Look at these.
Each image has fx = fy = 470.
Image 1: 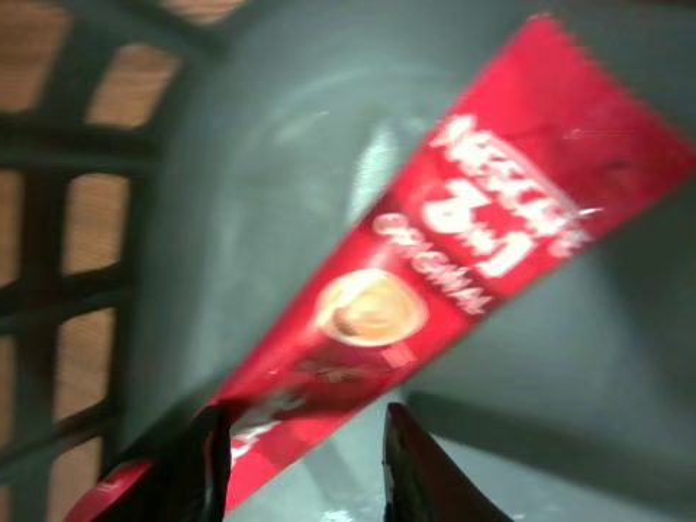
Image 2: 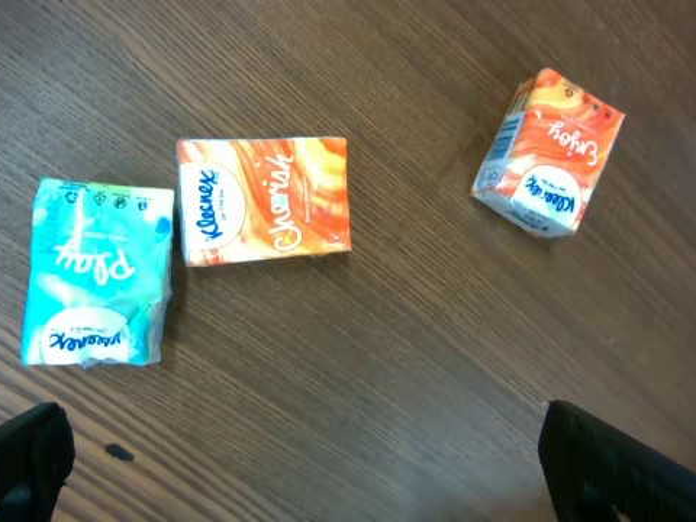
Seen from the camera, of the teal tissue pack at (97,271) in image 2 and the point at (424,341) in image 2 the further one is the point at (424,341) in image 2.
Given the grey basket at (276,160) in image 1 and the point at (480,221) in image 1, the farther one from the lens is the grey basket at (276,160) in image 1.
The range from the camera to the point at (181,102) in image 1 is 109 millimetres.
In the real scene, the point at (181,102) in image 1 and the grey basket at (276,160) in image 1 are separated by 26 millimetres, point to point.
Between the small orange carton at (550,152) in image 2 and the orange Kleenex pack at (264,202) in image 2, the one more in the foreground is the orange Kleenex pack.
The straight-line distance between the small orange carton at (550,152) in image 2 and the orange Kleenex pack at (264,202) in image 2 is 148 millimetres.
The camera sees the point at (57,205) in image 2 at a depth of 162 millimetres.
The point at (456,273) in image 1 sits 97 millimetres from the camera.
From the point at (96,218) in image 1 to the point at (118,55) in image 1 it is 36 millimetres.
